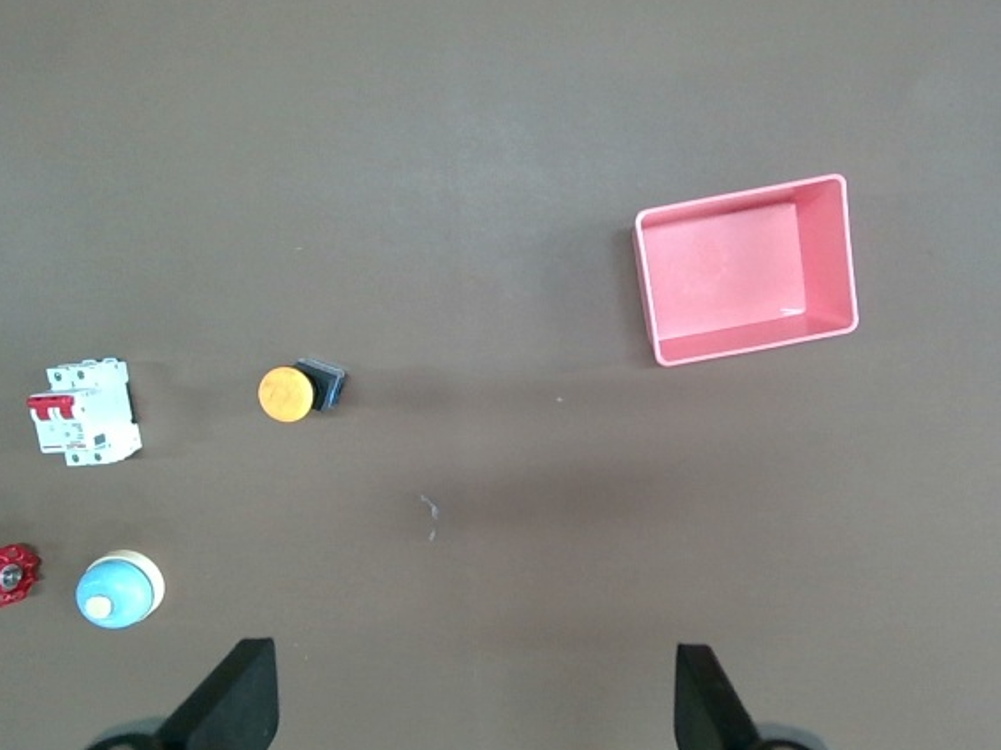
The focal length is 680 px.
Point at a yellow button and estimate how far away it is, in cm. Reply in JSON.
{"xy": [287, 389], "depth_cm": 47.2}
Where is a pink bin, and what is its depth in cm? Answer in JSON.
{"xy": [747, 271], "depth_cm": 53.5}
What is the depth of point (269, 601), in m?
0.593
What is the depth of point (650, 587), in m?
0.591
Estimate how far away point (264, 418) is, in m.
0.559
